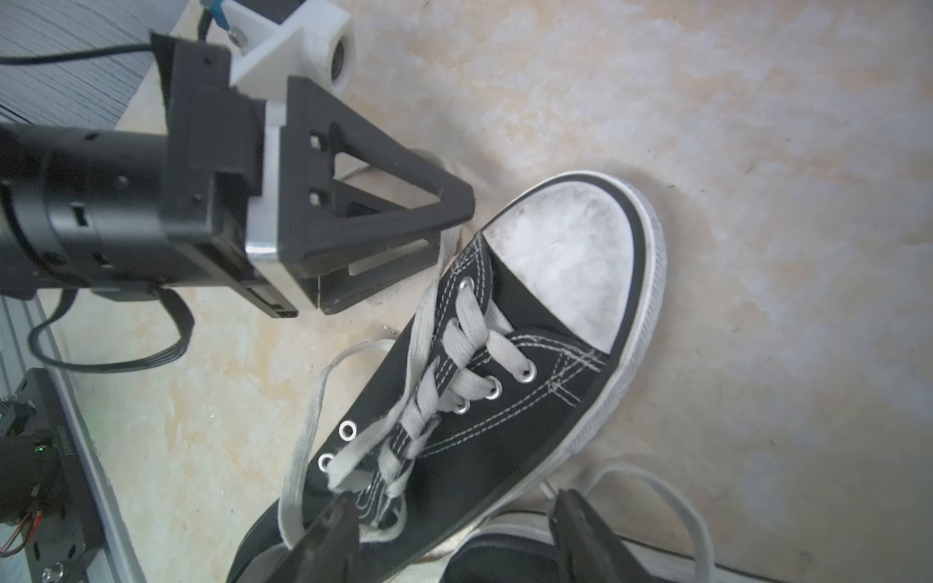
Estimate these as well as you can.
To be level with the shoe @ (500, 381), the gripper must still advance 4 centimeters.
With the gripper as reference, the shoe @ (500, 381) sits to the right.
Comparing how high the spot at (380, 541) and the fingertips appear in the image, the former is lower.
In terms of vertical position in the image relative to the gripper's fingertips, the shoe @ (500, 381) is further up.
